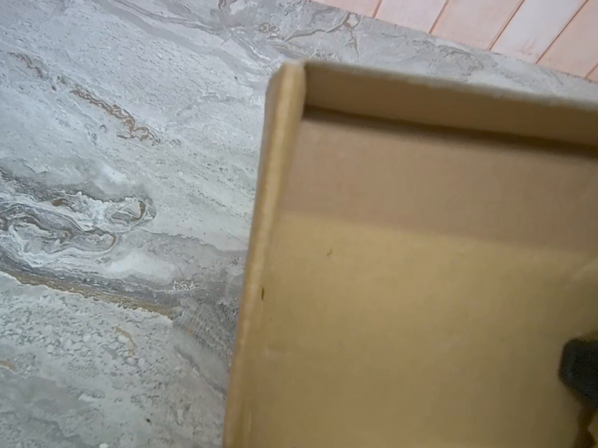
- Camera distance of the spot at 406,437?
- The spot at 406,437 sits about 13.8 cm away.
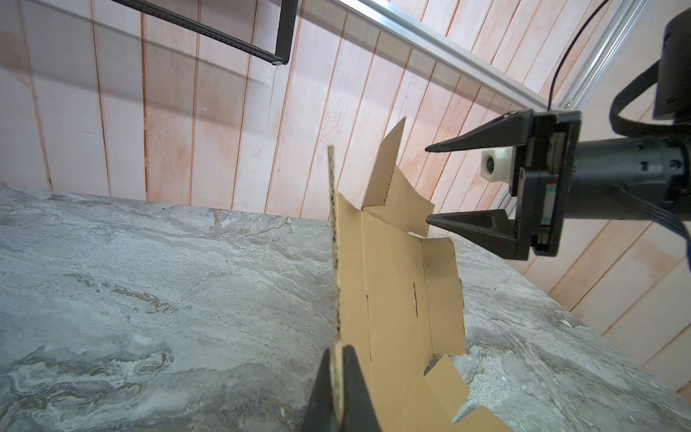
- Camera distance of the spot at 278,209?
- The spot at 278,209 sits about 50.9 cm away.
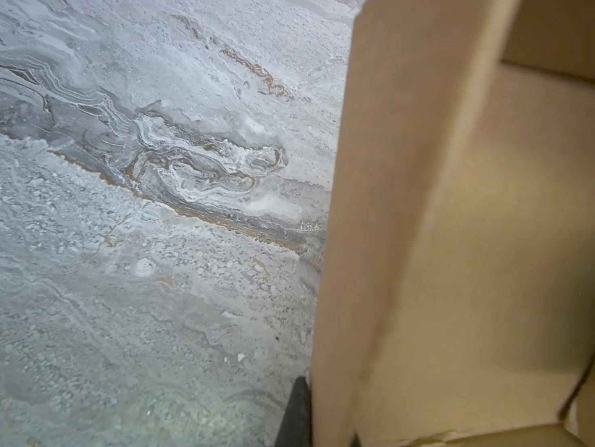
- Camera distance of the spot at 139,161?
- The spot at 139,161 sits about 18.1 cm away.
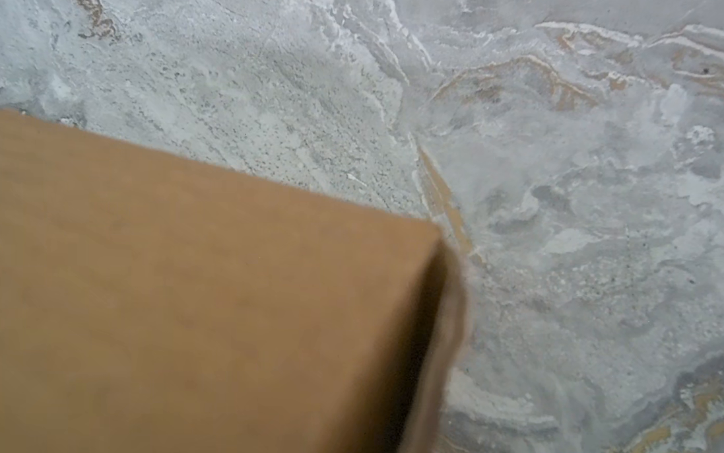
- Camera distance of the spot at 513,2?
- The spot at 513,2 sits about 21.5 cm away.
